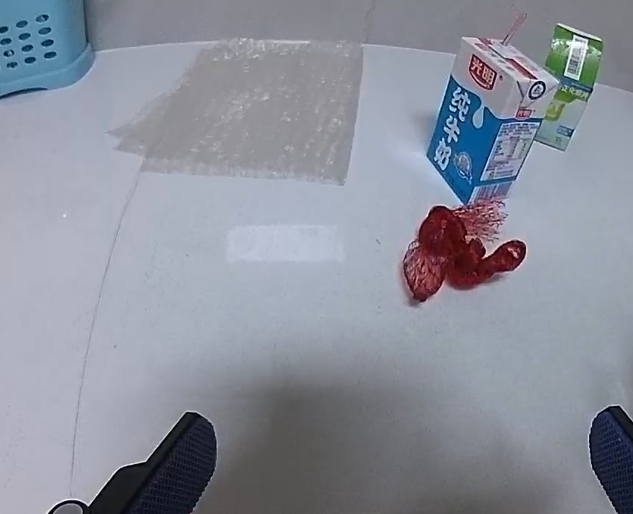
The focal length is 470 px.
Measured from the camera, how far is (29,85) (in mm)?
419

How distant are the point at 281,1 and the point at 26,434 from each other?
0.465 metres

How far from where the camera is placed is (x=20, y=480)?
18.6 cm

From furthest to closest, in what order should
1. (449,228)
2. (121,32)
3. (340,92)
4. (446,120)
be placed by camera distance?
(121,32)
(340,92)
(446,120)
(449,228)

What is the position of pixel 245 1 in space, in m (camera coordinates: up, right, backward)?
(0.280, -0.088, -0.460)

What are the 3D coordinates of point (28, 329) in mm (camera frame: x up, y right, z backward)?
(-39, -179, -245)

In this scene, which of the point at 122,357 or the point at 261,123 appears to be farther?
the point at 261,123

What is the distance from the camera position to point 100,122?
386 millimetres

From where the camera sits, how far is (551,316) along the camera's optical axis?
26.7cm

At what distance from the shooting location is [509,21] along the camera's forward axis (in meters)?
0.472

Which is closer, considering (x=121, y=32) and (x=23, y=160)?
(x=23, y=160)

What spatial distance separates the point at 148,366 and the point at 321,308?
0.336 feet

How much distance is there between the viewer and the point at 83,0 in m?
0.417

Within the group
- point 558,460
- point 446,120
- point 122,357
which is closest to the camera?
point 558,460

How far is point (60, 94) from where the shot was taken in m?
0.423

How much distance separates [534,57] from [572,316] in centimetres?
39.4

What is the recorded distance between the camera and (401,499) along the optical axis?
0.638ft

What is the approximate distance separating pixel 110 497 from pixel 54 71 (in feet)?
1.606

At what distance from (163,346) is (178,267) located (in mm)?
54

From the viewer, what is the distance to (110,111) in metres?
0.397

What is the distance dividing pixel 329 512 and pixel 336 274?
139mm

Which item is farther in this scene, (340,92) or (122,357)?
(340,92)

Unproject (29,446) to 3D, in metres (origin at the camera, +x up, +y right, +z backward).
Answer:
(-0.094, -0.158, -0.199)
